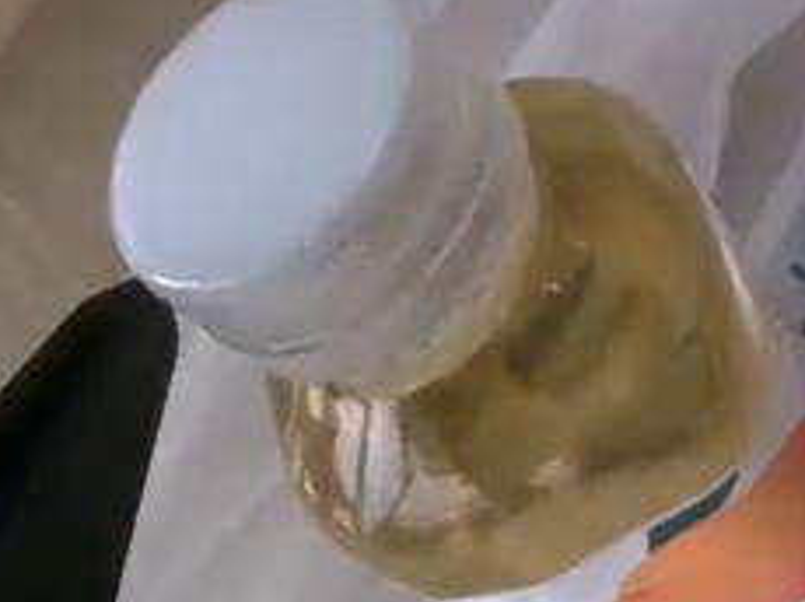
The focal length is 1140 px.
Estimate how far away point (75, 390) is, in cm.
10.0
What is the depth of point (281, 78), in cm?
11.0
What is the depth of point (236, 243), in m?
0.104
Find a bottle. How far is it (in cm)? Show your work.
Pixel: (572, 449)
Endpoints: (308, 507), (712, 217)
Span in the image = √((712 − 308)² + (507 − 217)²) = 497 px
True span ≈ 6.0 cm
Depth = focal length × true span ÷ span in the image = 1140 × 6.0 ÷ 497 = 13.8 cm
